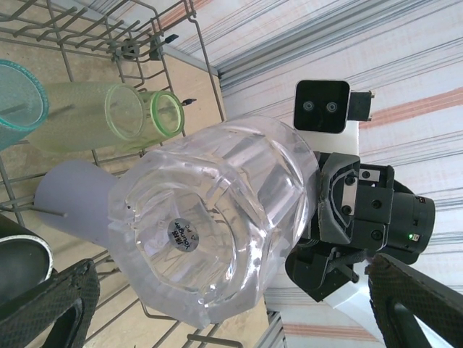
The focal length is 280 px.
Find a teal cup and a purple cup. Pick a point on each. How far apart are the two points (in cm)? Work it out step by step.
Teal cup: pixel (18, 101), depth ~ 21.1 cm
Purple cup: pixel (71, 199), depth ~ 28.3 cm
Difference in the image plane ~ 8.1 cm
Depth difference = 28.3 - 21.1 = 7.2 cm
Distance = sqrt(difference in the image plane**2 + depth difference**2) = sqrt(8.1**2 + 7.2**2) = 10.8 cm
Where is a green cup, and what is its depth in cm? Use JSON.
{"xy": [108, 115], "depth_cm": 26.8}
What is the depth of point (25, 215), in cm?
32.4
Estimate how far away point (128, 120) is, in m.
0.29
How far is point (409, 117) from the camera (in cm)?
64.4
